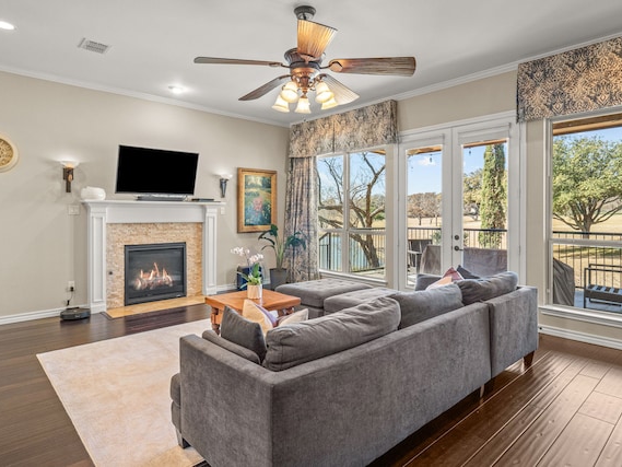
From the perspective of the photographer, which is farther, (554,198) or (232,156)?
(232,156)

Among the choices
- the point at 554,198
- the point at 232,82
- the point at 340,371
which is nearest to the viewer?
the point at 340,371

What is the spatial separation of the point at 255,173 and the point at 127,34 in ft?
10.7

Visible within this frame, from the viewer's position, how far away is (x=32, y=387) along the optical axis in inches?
110

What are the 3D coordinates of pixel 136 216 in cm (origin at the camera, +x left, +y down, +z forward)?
(241, -24, 528)

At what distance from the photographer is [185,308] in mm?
5144

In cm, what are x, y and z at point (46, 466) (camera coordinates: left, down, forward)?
(133, 117, 193)

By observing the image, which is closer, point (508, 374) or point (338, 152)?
point (508, 374)

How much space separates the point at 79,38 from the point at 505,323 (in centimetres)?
447

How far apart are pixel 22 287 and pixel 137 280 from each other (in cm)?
130

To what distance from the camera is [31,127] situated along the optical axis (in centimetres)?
451

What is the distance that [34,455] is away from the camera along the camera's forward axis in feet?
6.62

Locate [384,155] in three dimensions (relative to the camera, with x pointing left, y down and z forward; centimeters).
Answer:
(-108, -115, 569)

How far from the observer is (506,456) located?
2.01m

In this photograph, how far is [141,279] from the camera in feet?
17.8

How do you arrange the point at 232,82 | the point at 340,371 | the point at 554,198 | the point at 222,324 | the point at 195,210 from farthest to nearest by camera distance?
the point at 195,210, the point at 232,82, the point at 554,198, the point at 222,324, the point at 340,371

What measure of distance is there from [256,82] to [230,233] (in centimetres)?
251

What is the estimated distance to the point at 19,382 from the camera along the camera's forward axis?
287 centimetres

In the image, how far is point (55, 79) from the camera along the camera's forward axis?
4.64 m

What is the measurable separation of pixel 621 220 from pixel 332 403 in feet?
11.8

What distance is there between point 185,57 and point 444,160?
3.28 metres

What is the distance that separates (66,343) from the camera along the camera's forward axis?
147 inches

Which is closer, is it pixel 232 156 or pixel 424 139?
pixel 424 139
